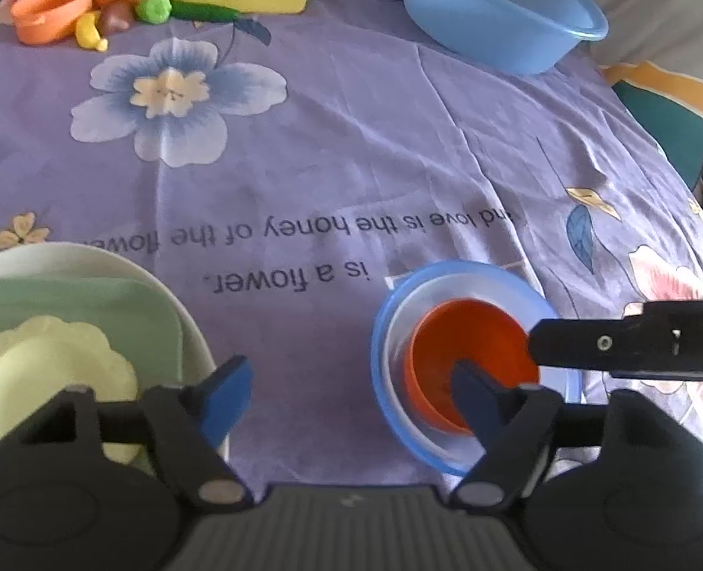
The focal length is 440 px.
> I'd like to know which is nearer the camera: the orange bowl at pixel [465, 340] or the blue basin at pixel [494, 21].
The orange bowl
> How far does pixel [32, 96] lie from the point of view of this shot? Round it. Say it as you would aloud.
Twenty-six centimetres
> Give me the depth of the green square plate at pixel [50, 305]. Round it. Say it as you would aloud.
Eighteen centimetres
